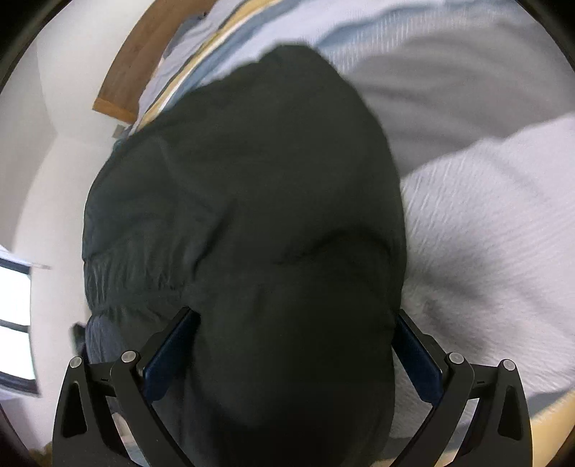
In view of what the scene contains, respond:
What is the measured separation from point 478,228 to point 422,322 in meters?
0.06

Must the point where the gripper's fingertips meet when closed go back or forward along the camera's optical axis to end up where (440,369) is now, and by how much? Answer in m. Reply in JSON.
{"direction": "back", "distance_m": 0.071}

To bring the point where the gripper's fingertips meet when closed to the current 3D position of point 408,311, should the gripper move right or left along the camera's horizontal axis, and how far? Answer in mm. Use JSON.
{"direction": "right", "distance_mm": 63}

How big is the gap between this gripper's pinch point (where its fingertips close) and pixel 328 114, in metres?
0.14

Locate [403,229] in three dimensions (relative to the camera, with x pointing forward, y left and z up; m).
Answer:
(0.116, -0.064, 0.008)

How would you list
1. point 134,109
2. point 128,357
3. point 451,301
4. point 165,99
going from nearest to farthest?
1. point 128,357
2. point 451,301
3. point 165,99
4. point 134,109

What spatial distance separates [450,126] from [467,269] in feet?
0.30

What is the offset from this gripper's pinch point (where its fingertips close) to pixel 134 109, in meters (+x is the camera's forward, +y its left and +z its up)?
(0.982, 1.186, 1.047)

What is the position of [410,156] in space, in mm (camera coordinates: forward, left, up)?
(119, -75, 56)

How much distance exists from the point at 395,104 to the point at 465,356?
0.17 m

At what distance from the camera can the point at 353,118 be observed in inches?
5.44

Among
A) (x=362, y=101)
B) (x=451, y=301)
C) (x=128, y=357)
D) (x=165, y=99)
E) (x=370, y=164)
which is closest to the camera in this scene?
(x=128, y=357)

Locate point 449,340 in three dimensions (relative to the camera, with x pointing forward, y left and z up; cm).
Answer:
(8.9, -8.4, -5.2)

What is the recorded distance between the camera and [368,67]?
147mm

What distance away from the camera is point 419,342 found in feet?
0.25

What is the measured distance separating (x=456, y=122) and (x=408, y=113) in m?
0.04

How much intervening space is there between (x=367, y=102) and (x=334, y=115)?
0.116ft

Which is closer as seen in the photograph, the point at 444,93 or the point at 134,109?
the point at 444,93

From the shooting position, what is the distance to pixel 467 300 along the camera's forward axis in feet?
0.29

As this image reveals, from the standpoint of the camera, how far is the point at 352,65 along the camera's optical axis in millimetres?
159

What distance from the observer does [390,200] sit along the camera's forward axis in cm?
11.8

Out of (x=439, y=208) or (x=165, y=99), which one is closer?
(x=439, y=208)

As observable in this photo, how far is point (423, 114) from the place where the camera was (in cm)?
11.5

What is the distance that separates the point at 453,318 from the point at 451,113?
131mm

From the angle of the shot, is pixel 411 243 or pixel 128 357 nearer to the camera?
pixel 128 357

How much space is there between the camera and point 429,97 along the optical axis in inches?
4.40

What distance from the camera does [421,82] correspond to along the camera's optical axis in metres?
0.12
